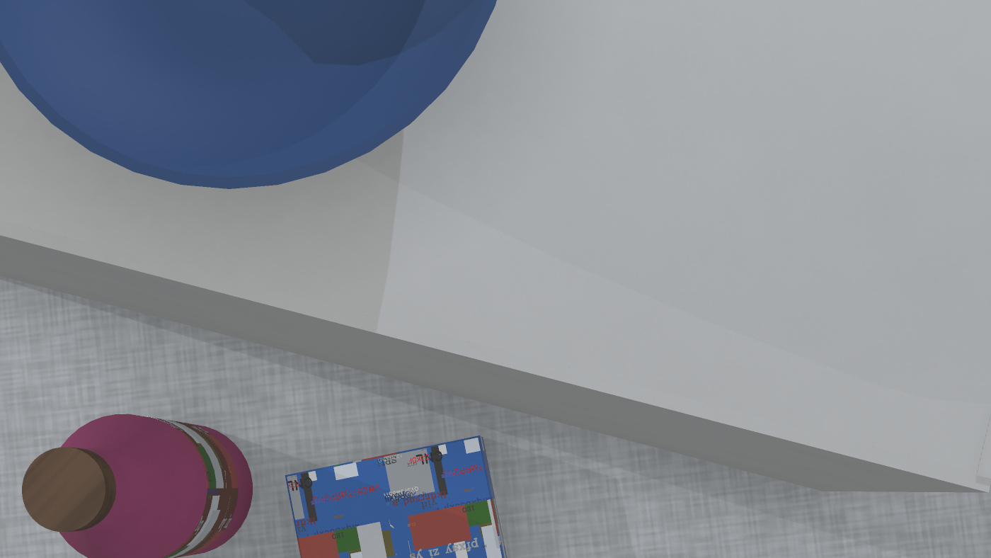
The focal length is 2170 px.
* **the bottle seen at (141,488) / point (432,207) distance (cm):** 29
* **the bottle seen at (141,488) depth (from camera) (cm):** 82
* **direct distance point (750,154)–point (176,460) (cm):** 36
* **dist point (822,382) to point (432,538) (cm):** 42
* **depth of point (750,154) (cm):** 57
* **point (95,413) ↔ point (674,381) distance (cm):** 50
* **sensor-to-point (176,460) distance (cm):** 85
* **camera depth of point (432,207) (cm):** 57
